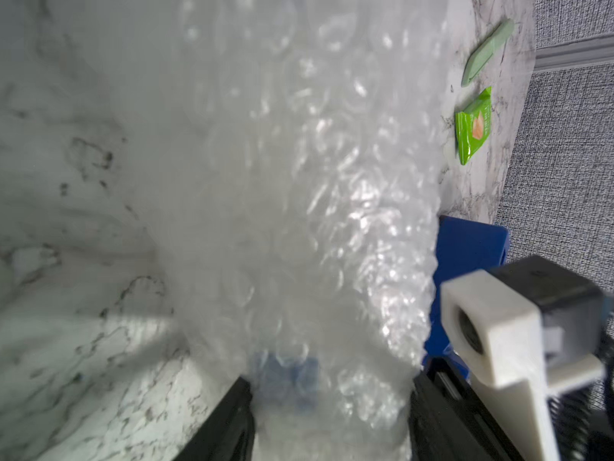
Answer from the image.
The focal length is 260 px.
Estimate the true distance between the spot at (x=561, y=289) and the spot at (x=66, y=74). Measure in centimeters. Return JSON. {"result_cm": 14}
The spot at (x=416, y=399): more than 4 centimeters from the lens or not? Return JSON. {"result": true}
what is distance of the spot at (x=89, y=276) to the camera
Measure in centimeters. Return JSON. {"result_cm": 8}
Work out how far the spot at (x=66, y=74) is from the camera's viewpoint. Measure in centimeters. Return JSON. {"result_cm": 7}
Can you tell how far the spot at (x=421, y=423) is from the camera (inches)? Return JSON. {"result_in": 3}
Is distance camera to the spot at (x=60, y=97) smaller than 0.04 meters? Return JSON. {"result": false}
